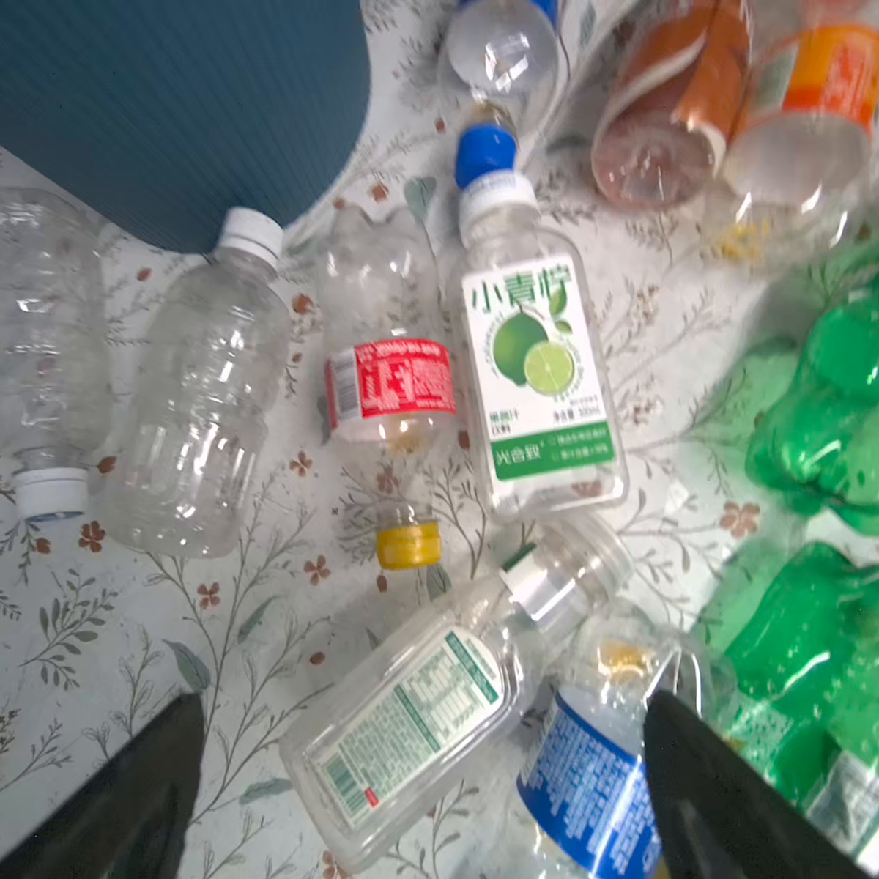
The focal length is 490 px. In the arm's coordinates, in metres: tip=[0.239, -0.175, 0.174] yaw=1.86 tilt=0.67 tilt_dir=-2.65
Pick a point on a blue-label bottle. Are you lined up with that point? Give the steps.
Blue-label bottle: at (583, 777)
Where the gripper would land if it went straight down: (456, 630)
Offset right in the picture ≈ 0.046 m
Offset up in the picture ≈ -0.048 m
Picture right, in the arm's axes = (cos(yaw), sin(yaw)) = (cos(1.86), sin(1.86)) = (-0.285, 0.958)
Picture up, in the arm's axes = (-sin(yaw), cos(yaw)) = (-0.958, -0.285)
Move = offset right × picture right + offset up × picture up = 0.046 × (-0.285, 0.958) + (-0.048) × (-0.958, -0.285) = (0.033, 0.058) m
Target = tip + move = (0.239, -0.175) + (0.033, 0.058) = (0.272, -0.117) m
Distance to move = √(0.033² + 0.058²) = 0.067 m
Lined up (within 0.02 m)? 0.067 ≥ 0.02, so no
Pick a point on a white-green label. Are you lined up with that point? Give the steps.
White-green label: at (417, 715)
Where the gripper would land if it went straight down: (456, 630)
Offset right in the picture ≈ -0.016 m
Offset up in the picture ≈ -0.028 m
Picture right, in the arm's axes = (cos(yaw), sin(yaw)) = (cos(1.86), sin(1.86)) = (-0.285, 0.958)
Picture up, in the arm's axes = (-sin(yaw), cos(yaw)) = (-0.958, -0.285)
Move = offset right × picture right + offset up × picture up = -0.016 × (-0.285, 0.958) + (-0.028) × (-0.958, -0.285) = (0.031, -0.007) m
Target = tip + move = (0.239, -0.175) + (0.031, -0.007) = (0.270, -0.182) m
Distance to move = √(0.031² + (-0.007)²) = 0.032 m
Lined up (within 0.02 m)? 0.032 ≥ 0.02, so no
